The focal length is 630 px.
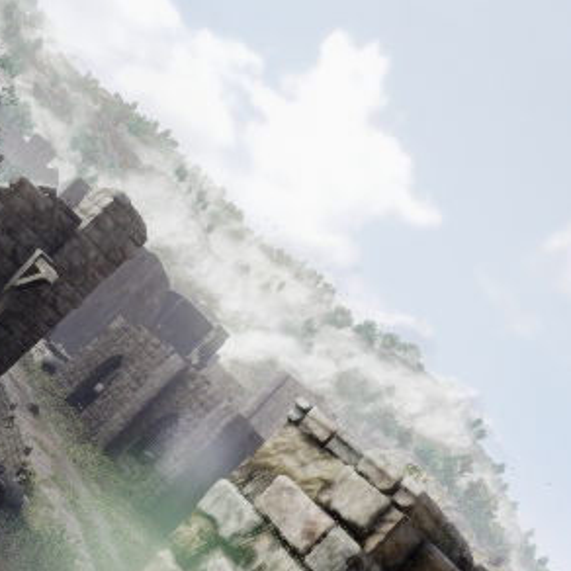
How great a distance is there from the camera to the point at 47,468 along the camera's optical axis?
60.9 ft

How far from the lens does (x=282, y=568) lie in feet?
22.8

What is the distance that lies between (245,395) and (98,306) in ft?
52.4

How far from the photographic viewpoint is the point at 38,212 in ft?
46.3

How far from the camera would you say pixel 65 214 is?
47.5 feet

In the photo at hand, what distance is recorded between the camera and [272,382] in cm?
5402

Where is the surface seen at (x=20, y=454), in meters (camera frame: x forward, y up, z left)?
(15.33, -4.47, 6.99)

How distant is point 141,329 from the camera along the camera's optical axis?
33.5 m

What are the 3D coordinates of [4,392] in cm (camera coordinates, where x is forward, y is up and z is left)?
(1925, -351, 917)

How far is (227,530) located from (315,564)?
1445 millimetres

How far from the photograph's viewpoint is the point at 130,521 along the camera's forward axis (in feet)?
70.4

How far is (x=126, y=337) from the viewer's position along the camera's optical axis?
33.7 m

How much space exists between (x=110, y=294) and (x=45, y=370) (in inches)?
888

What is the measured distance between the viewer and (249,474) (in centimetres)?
832

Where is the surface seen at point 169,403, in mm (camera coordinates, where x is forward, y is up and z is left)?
(28488, -5675, 5544)
